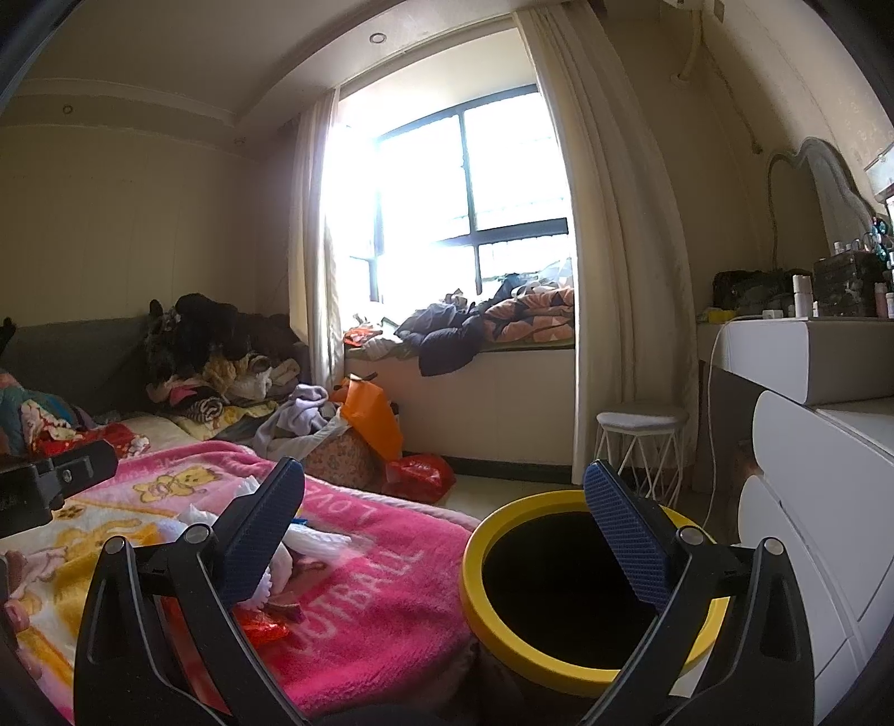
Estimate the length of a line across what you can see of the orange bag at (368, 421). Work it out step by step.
Actual span ≈ 22.2 cm
Endpoints: (357, 432), (389, 403)
Span in pixels = √((389 - 357)² + (432 - 403)²) = 43 px
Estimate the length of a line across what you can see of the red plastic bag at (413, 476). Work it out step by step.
Actual span ≈ 34.6 cm
Endpoints: (386, 472), (455, 482)
Span in pixels = √((455 - 386)² + (482 - 472)²) = 70 px
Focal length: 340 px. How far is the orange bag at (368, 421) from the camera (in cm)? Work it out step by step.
Depth = focal length × actual span / span in pixels = 340 × 22.2 / 43 = 175.5 cm
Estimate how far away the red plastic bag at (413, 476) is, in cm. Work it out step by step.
Depth = focal length × actual span / span in pixels = 340 × 34.6 / 70 = 168.1 cm
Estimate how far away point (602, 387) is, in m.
1.242
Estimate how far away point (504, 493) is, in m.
1.526
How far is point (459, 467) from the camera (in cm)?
179.5
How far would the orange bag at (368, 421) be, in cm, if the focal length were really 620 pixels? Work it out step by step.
Depth = focal length × actual span / span in pixels = 620 × 22.2 / 43 = 320.1 cm
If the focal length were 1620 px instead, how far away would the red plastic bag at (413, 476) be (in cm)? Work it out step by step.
Depth = focal length × actual span / span in pixels = 1620 × 34.6 / 70 = 800.7 cm
